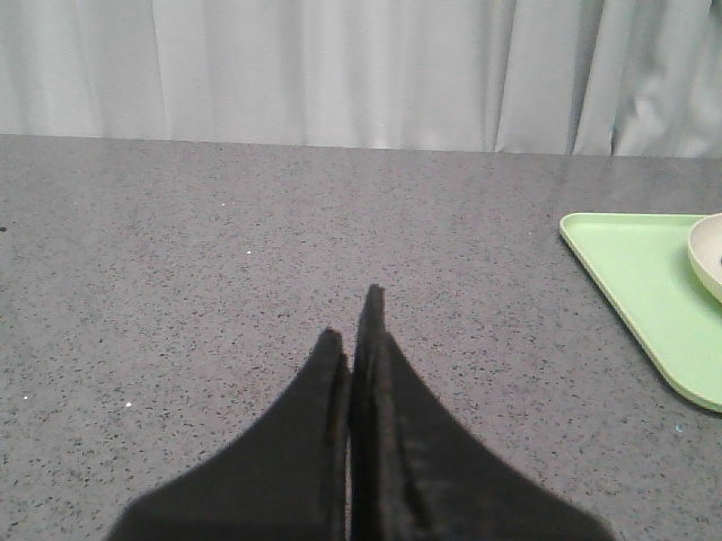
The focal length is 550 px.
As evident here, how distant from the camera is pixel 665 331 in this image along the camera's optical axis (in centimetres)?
43.5

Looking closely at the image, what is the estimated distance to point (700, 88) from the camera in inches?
29.23

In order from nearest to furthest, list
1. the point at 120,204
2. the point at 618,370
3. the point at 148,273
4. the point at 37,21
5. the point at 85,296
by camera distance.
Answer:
the point at 618,370 → the point at 85,296 → the point at 148,273 → the point at 120,204 → the point at 37,21

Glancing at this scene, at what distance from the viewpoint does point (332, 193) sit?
629 mm

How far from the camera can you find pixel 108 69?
69.6cm

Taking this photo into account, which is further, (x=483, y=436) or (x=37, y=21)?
(x=37, y=21)

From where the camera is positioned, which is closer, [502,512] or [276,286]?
[502,512]

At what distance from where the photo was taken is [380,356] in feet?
0.34

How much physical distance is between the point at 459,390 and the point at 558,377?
0.07 m

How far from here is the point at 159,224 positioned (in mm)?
549

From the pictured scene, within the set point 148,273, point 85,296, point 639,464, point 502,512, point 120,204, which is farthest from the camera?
point 120,204

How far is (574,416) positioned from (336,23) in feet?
1.73

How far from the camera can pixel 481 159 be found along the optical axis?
74.3 cm

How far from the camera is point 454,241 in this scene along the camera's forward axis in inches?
21.49

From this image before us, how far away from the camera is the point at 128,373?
37.4 cm

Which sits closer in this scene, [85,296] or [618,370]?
[618,370]

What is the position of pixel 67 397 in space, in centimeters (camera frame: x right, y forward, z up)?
(-18.7, 35.4, -9.6)

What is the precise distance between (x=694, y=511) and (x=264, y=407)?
25.2 centimetres

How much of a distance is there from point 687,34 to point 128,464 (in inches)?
30.01

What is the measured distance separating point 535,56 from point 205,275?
494 mm

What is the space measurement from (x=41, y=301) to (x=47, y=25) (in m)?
0.41

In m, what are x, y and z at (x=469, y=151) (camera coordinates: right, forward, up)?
(0.149, 0.767, 0.130)

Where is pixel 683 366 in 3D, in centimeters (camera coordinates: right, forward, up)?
(23.1, 40.1, -8.7)
